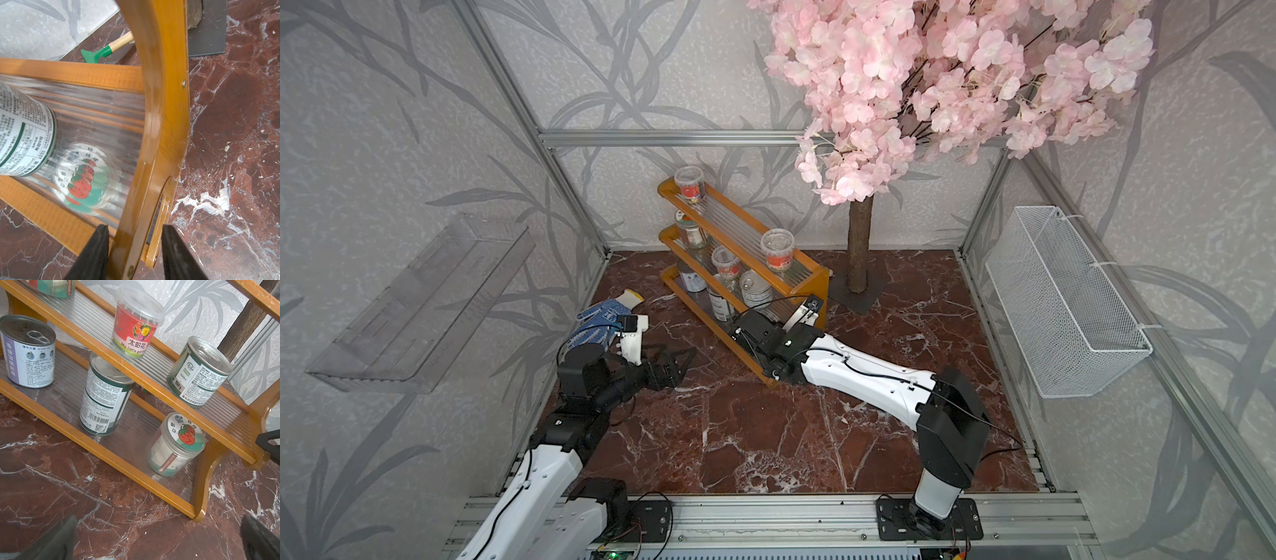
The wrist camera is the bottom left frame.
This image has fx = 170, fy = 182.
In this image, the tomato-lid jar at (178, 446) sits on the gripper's right.
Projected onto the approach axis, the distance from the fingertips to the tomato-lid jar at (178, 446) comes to 17 cm.
